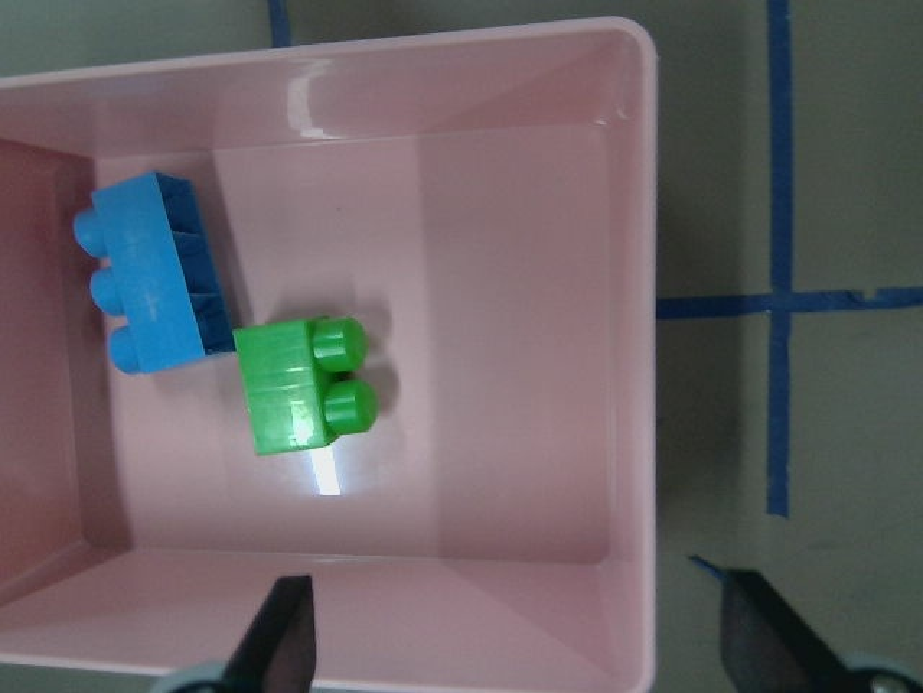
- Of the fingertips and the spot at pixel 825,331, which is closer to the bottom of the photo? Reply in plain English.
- The fingertips are closer to the bottom edge than the spot at pixel 825,331.
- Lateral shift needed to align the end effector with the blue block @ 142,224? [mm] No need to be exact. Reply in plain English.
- Estimate: 172 mm to the left.
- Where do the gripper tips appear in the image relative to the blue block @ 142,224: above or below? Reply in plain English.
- In the image, the gripper tips are below the blue block @ 142,224.
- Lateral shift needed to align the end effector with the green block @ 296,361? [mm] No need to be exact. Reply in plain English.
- Estimate: 93 mm to the left.
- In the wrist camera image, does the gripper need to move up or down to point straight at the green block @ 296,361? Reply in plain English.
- Direction: up.
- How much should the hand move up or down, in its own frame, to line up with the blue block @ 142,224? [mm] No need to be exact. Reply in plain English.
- Move 98 mm up.
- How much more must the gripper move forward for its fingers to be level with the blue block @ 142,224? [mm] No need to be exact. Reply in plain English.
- The blue block @ 142,224 is 183 mm ahead.
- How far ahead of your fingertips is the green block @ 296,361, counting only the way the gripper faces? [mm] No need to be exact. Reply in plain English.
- 166 mm or so.
